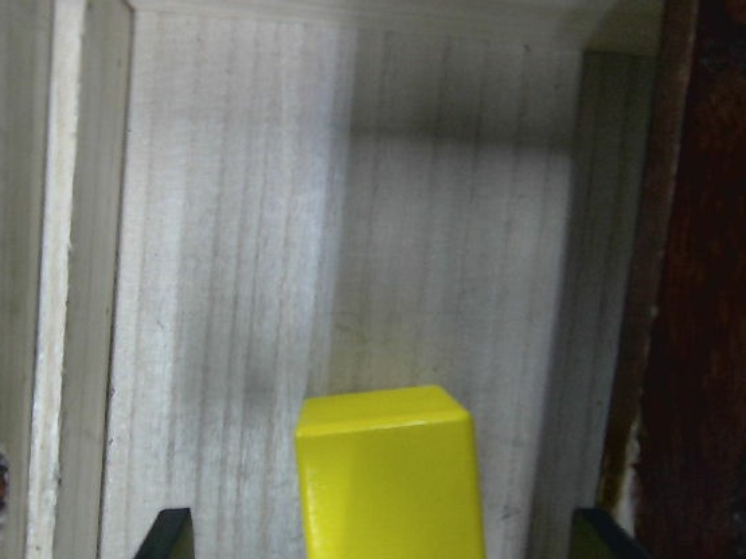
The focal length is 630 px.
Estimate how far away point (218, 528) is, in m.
0.224
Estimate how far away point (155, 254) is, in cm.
21.5
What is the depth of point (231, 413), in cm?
22.1
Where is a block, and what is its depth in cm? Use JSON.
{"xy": [390, 491], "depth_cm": 17.1}
